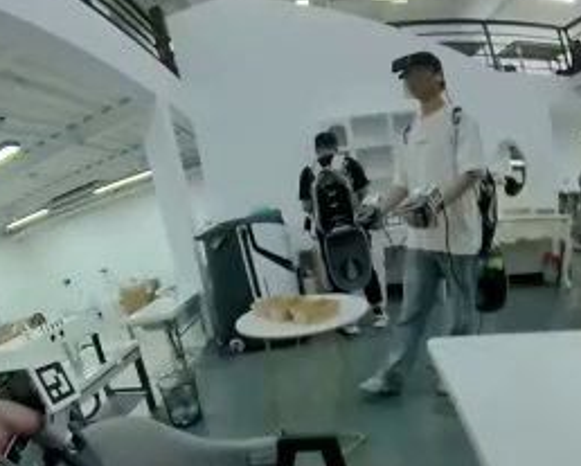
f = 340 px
distance from camera to the spot at (104, 399) (centimetres) = 172
distance camera to the spot at (113, 392) (centimetres) = 181
farther target (the spot at (131, 115), the spot at (140, 449)) = spot at (131, 115)
depth reading for the spot at (260, 104) (centimetres) = 381
the spot at (181, 359) distance to camera (centimetres) = 253
depth reading for the spot at (233, 374) (centimetres) = 223
